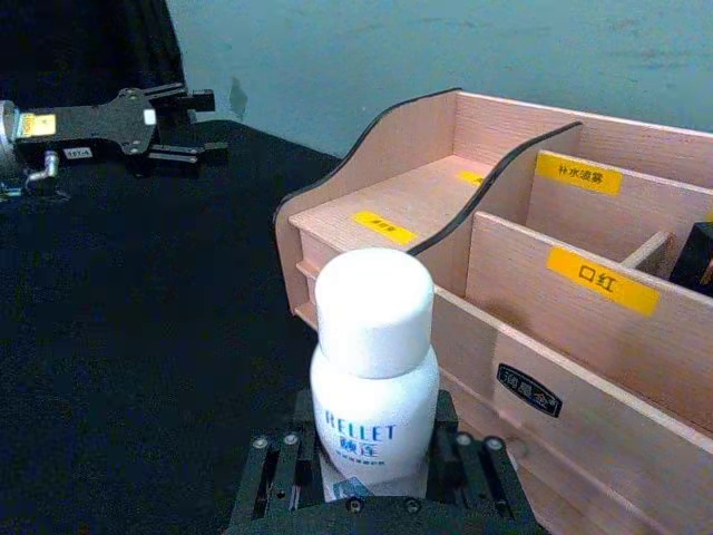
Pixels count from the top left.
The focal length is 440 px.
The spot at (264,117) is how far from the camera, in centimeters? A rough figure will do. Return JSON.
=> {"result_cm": 76}
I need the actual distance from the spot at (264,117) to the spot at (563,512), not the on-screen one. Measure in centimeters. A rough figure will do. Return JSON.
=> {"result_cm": 72}
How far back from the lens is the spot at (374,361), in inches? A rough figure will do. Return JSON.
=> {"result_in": 5}
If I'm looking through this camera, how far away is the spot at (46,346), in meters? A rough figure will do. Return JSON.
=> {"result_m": 0.33}
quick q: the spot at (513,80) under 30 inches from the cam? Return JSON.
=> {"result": true}
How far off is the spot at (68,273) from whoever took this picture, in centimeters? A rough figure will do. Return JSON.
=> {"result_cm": 42}
